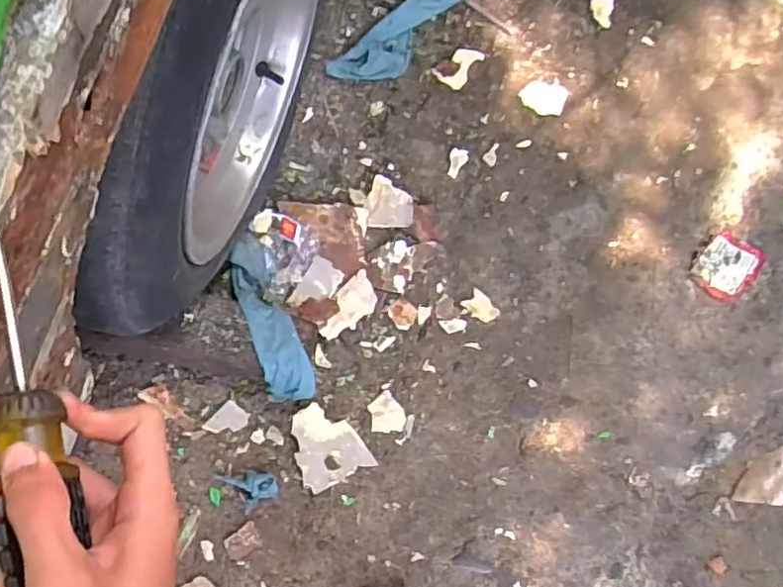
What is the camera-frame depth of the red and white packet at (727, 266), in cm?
99.5
